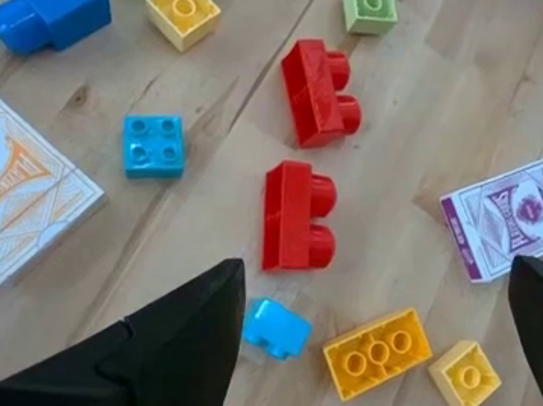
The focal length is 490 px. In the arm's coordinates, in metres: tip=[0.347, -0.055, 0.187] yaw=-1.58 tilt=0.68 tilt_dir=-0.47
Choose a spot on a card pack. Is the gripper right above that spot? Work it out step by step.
Card pack: pixel (510, 220)
Going straight down, the gripper lands at: (238, 301)
Error right in the image: about 0.186 m
Error up in the image: about 0.058 m
Image right, in the arm's axes = (cos(yaw), sin(yaw)) = (cos(-1.58), sin(-1.58)) = (-0.009, -1.000)
Image up, in the arm's axes = (-sin(yaw), cos(yaw)) = (1.000, -0.009)
Move = error right * image right + error up * image up = 0.186 * (-0.009, -1.000) + 0.058 * (1.000, -0.009) = (0.056, -0.187) m
Goal = tip + move = (0.347, -0.055) + (0.056, -0.187) = (0.403, -0.242) m
Distance to move = sqrt(0.056^2 + (-0.187)^2) = 0.195 m
Lined up (within 0.02 m)? 0.195 >= 0.02, so no
